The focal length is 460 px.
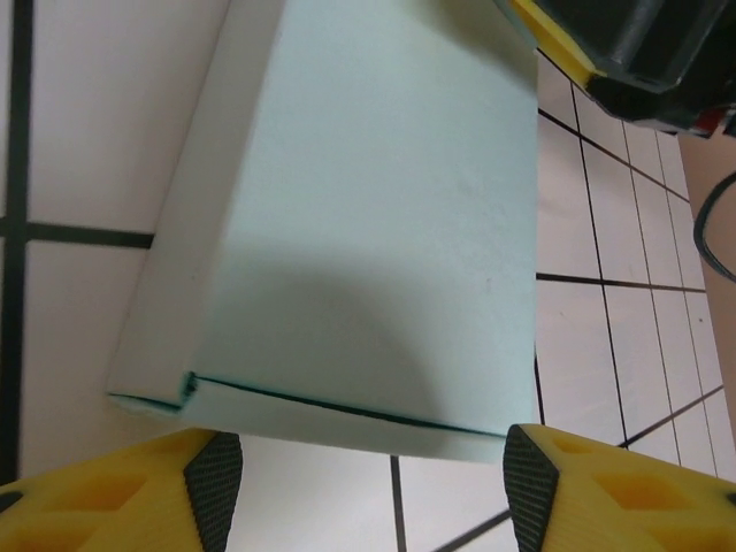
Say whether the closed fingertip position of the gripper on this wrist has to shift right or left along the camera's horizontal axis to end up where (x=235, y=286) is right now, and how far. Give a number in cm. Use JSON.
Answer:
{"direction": "left", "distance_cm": 2.3}

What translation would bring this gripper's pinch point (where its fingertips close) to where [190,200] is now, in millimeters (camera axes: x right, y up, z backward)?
(-38, 50, -1)

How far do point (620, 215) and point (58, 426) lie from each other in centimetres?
36.0

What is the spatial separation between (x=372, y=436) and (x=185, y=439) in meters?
0.034

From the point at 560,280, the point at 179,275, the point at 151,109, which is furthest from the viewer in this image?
the point at 560,280

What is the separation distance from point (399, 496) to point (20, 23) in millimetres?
158

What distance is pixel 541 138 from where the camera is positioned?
26.3 centimetres

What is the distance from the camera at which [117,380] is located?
9.1 cm

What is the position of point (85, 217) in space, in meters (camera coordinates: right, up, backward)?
(-0.061, 0.013, -0.098)

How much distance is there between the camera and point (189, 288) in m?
0.078

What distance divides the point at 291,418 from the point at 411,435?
26mm

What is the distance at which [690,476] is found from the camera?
6.7 centimetres

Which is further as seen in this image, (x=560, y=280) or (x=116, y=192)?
(x=560, y=280)

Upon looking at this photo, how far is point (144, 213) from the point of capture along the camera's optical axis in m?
0.107

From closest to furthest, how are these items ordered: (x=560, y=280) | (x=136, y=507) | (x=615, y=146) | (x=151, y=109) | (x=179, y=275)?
(x=136, y=507) → (x=179, y=275) → (x=151, y=109) → (x=560, y=280) → (x=615, y=146)

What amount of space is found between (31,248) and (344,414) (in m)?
0.071

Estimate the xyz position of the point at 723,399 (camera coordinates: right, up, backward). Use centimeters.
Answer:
(37.0, -12.5, -46.5)

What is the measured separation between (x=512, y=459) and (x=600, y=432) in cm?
20.1

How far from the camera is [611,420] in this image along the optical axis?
0.267 meters

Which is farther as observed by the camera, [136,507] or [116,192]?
[116,192]

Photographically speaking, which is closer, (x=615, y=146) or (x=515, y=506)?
(x=515, y=506)

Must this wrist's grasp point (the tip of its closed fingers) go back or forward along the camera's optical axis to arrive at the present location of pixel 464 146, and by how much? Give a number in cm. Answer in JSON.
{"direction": "forward", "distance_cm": 2.2}

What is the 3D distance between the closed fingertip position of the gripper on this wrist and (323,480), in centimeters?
4.3

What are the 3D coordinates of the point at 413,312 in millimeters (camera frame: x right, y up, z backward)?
(10, -7, -96)

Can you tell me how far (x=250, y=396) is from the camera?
72 millimetres

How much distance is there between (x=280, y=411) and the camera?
76mm

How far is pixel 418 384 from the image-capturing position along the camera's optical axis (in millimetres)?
93
